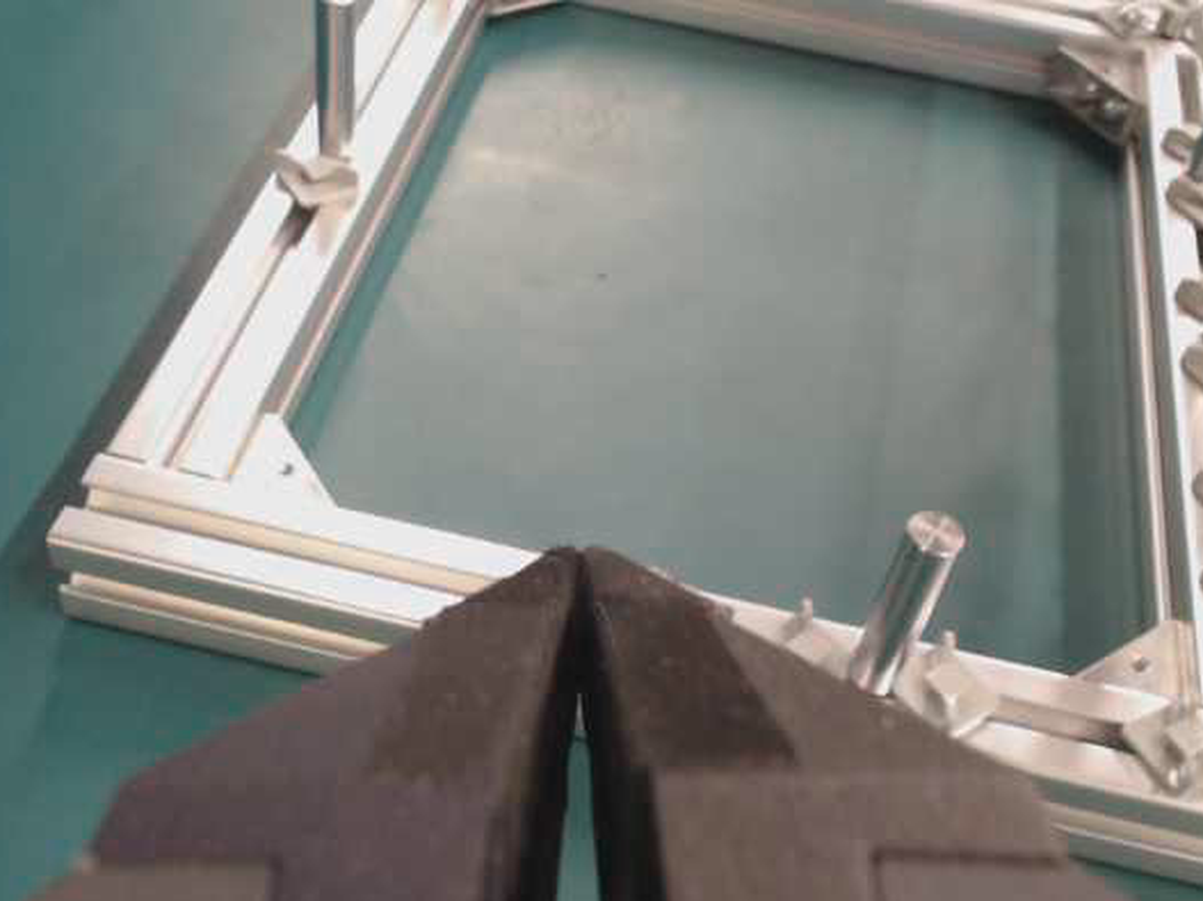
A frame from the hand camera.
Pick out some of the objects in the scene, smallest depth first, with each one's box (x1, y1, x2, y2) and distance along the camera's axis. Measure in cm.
- silver metal rod: [849, 511, 966, 696], 30.6 cm
- silver metal clamp block: [893, 632, 1002, 739], 33.7 cm
- silver metal clamp block: [778, 598, 849, 680], 35.0 cm
- silver metal rod: [315, 0, 358, 157], 42.8 cm

